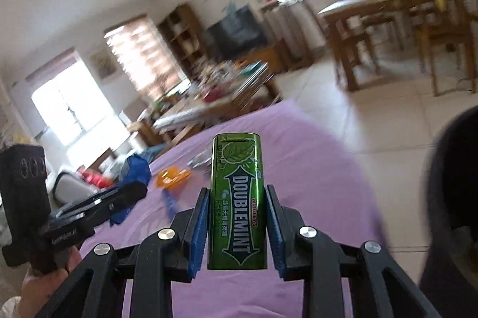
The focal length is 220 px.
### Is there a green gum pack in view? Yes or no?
Yes

